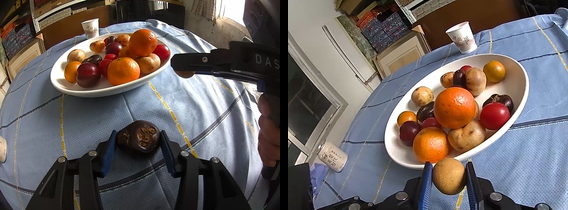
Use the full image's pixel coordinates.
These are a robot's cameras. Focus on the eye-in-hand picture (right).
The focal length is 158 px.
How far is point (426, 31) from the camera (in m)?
1.172
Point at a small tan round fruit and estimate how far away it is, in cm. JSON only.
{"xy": [448, 176], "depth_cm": 11.2}
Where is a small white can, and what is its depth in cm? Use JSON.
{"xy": [332, 157], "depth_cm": 33.8}
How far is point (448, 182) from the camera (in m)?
0.111
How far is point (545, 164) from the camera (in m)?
0.142
